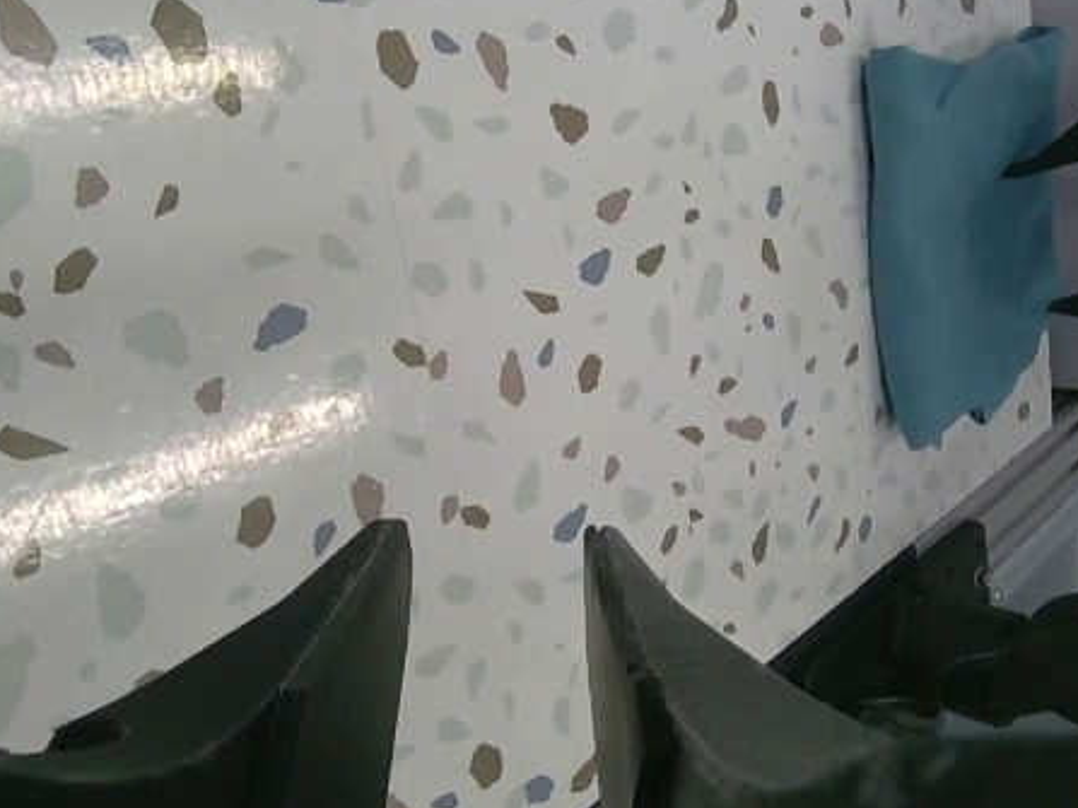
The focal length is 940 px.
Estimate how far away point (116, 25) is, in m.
0.252
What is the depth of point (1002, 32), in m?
0.582
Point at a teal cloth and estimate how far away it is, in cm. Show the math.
Location: (961, 239)
Edges: (963, 64), (976, 418)
Span in pixels = √((976 − 963)² + (418 − 64)²) = 354 px
Real span ≈ 19.7 cm
Depth = focal length × real span ÷ span in pixels = 940 × 19.7 ÷ 354 = 52.3 cm
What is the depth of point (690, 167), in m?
0.405
